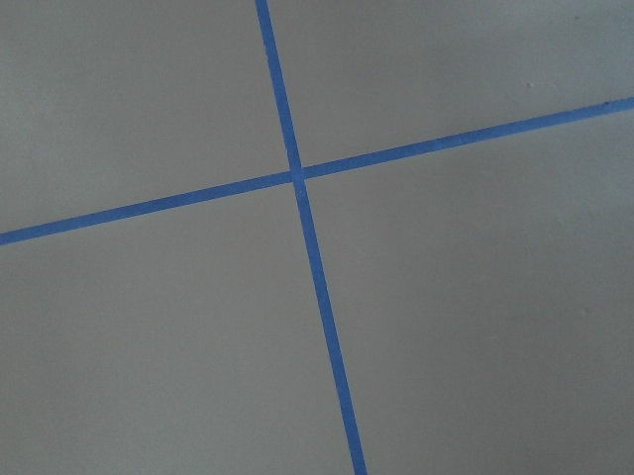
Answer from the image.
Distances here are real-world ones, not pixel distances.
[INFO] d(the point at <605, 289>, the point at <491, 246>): 100 mm.
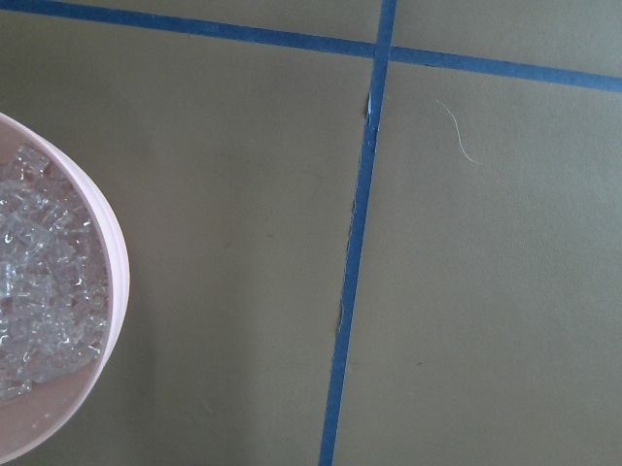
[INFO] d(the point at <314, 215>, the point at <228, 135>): 83 mm.
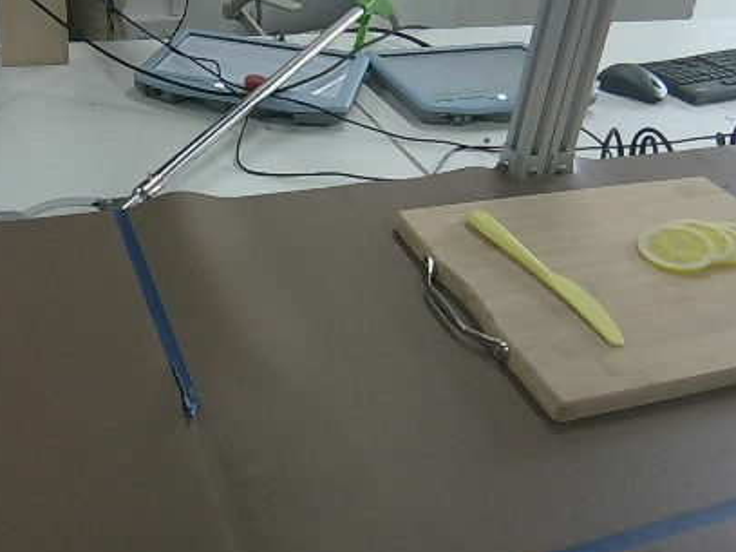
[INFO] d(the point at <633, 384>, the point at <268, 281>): 259 mm.
